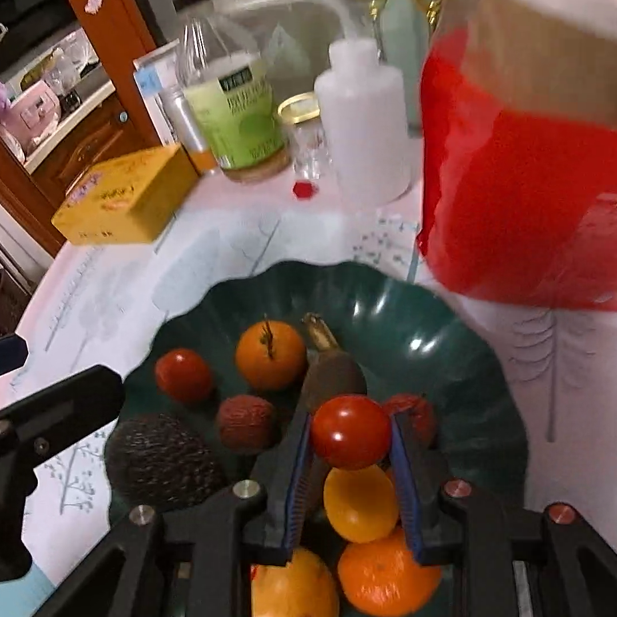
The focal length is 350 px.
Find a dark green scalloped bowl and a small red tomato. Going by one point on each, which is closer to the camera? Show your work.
Dark green scalloped bowl: at (486, 395), depth ≈ 16.2 cm
Small red tomato: at (350, 431), depth ≈ 10.4 cm
Comparison: 10.4 < 16.2
Closer: small red tomato
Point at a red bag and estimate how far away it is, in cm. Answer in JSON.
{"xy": [578, 195], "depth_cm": 10.2}
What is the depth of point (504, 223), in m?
0.135
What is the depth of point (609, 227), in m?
0.112
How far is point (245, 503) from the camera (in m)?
0.071
